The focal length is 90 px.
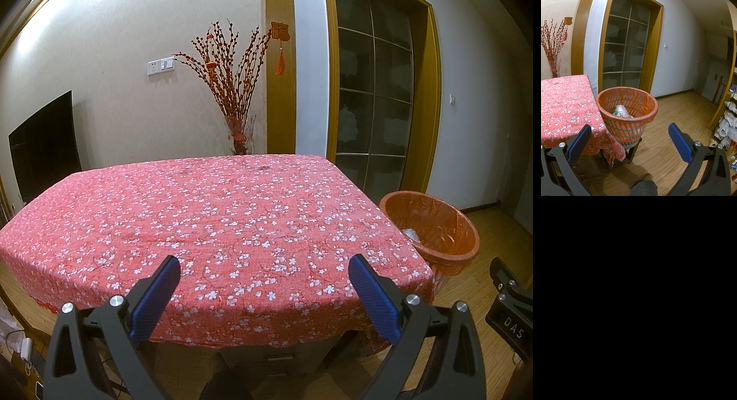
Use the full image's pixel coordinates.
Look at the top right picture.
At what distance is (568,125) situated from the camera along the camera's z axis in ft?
0.63

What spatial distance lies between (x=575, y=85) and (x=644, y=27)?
170.7 centimetres

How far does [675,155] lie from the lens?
0.94 metres

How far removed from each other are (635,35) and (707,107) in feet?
9.53

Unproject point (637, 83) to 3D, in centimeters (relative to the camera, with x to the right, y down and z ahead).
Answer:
(-2.9, -30.4, 199.4)

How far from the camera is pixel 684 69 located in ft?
7.83

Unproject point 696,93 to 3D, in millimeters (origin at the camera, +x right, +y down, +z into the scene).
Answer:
(2510, -183, 3449)

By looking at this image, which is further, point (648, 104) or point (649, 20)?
point (649, 20)

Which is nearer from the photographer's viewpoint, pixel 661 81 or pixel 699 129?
pixel 699 129

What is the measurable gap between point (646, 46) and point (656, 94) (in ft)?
3.42

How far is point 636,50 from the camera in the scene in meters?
1.60

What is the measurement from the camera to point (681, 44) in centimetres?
184.9

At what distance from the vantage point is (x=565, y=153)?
5.0 cm

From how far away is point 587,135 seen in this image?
0.09 m

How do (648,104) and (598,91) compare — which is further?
(598,91)

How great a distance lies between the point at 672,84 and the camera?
7.587 feet

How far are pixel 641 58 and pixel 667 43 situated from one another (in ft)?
2.05
